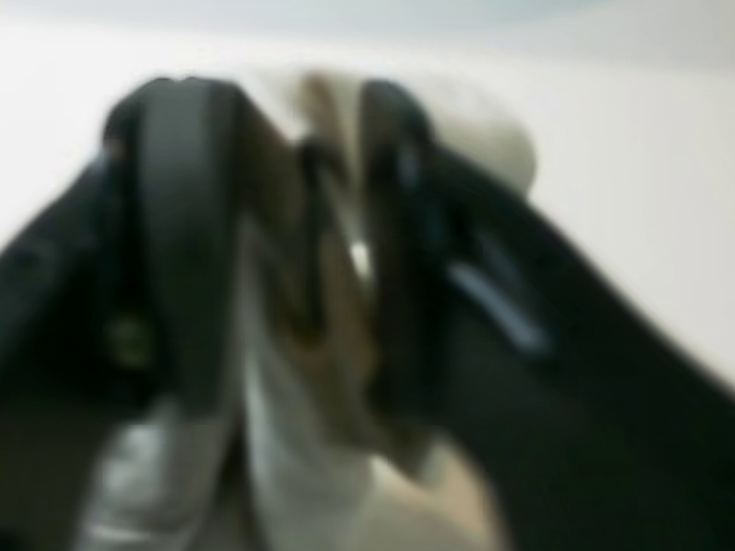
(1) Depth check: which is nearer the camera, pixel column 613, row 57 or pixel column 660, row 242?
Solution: Pixel column 660, row 242.
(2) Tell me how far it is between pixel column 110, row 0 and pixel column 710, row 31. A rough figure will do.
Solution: Around 29 cm.
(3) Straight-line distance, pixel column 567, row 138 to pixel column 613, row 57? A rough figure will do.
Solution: Around 6 cm.
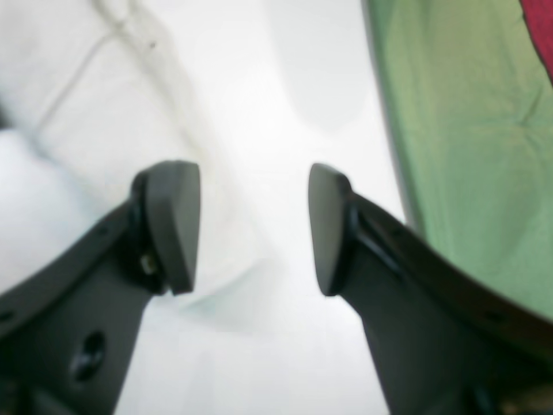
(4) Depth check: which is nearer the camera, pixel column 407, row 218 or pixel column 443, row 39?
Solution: Pixel column 407, row 218.
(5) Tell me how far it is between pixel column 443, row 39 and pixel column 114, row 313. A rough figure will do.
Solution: Around 37 cm.
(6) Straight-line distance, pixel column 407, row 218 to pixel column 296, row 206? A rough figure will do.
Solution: Around 10 cm.
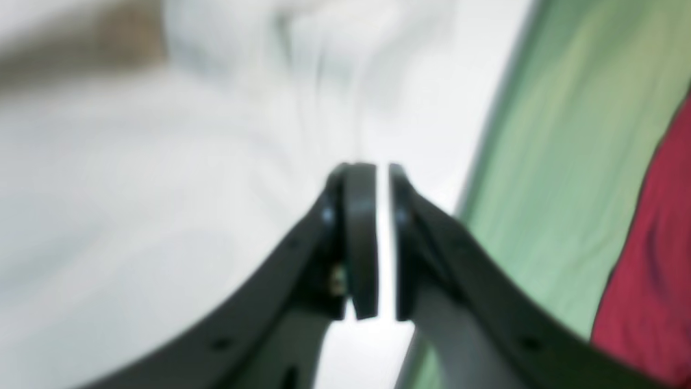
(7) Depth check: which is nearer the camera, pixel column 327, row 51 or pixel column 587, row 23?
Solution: Pixel column 327, row 51.
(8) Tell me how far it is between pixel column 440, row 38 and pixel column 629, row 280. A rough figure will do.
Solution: Around 30 cm.
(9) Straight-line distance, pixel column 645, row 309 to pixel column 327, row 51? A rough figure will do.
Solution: Around 40 cm.
